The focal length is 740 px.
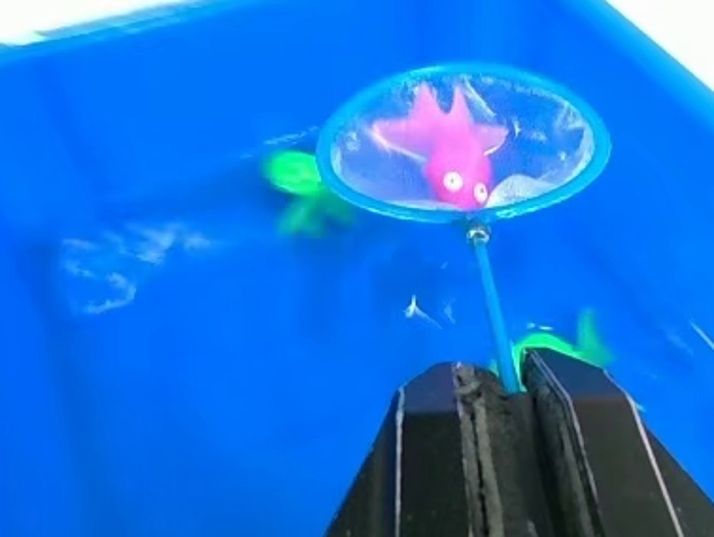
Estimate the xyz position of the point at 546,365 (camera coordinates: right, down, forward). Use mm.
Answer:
(21, 11, 81)

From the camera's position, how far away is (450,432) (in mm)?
69

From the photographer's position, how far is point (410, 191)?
0.606ft

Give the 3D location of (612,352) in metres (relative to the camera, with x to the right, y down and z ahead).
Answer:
(0.073, 0.024, 0.205)

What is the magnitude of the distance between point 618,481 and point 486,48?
0.741 feet

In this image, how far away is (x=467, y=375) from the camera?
0.266 feet

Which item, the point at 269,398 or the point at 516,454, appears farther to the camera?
the point at 269,398

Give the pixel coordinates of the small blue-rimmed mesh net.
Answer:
(463, 142)

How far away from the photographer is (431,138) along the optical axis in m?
0.193

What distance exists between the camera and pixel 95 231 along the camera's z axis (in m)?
0.259

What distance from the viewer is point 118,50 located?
0.757 ft

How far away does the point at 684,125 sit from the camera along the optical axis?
0.611 ft

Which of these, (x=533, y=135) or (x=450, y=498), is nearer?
(x=450, y=498)

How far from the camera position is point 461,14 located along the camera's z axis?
10.09 inches

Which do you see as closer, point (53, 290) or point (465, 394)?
point (465, 394)

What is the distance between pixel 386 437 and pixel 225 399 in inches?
5.78

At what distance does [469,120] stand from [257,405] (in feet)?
0.315

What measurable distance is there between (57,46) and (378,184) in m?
0.105
